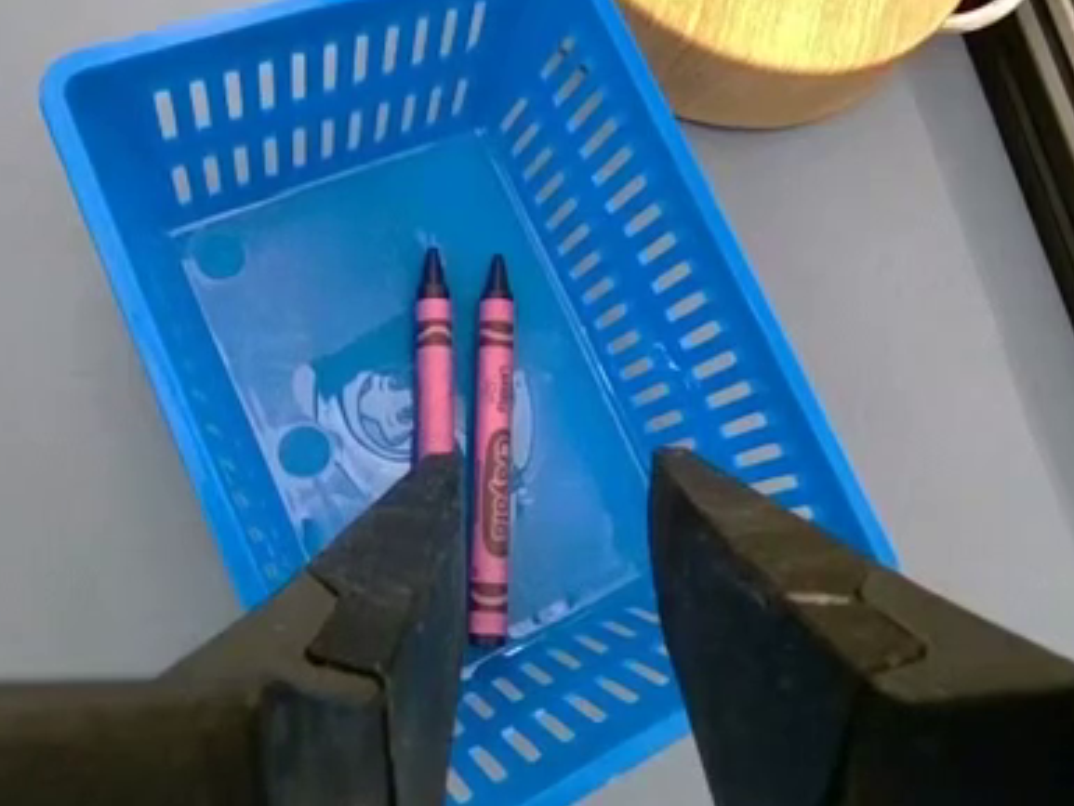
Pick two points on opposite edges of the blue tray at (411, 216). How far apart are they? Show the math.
True size ≈ 11.3 cm
Opposite edges: (200, 494), (730, 226)
Apparent size = sqrt((730 - 200)^2 + (494 - 226)^2) = 594 px
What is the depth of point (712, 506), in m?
0.089
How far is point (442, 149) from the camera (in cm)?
23.4
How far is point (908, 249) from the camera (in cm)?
26.2
